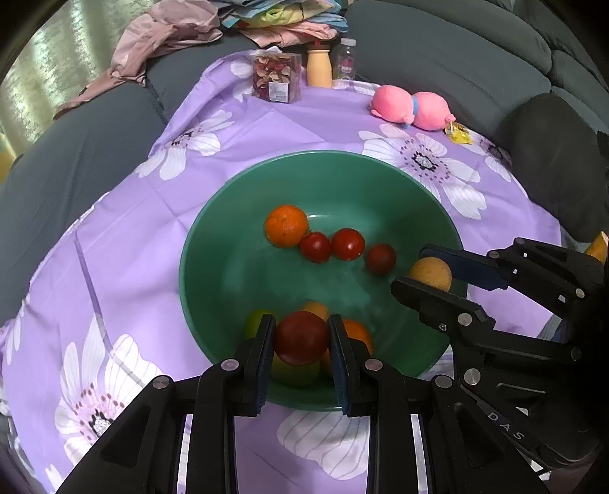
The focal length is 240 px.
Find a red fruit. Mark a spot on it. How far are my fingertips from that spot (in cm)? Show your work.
Where the fingertips would meet: pixel (302, 322), depth ≈ 13.1 cm
Red fruit: pixel (316, 247), depth ≈ 21.1 cm
Forward = object depth - fingertip depth = 21.1 - 13.1 = 8.0 cm
Right of the fingertips ≈ 1.2 cm
Down from the fingertips ≈ -4.7 cm
Distance = √(forward² + right² + down²) = √(8.0² + 1.2² + (-4.7)²) = 9.4 cm
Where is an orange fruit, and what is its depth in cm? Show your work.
Pixel: (286, 225)
Edges: (273, 244), (298, 208)
Size in pixels = √((298 - 273)² + (244 - 208)²) = 44 px
True size ≈ 4.2 cm
Distance from the camera = focal length × true size / size in pixels = 240 × 4.2 / 44 = 22.9 cm
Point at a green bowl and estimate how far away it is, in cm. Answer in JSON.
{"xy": [233, 273], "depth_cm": 20.8}
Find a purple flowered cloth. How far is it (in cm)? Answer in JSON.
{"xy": [113, 265], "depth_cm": 23.6}
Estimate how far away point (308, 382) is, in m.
0.14
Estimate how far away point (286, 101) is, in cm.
42.3
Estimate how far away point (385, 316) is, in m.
0.20
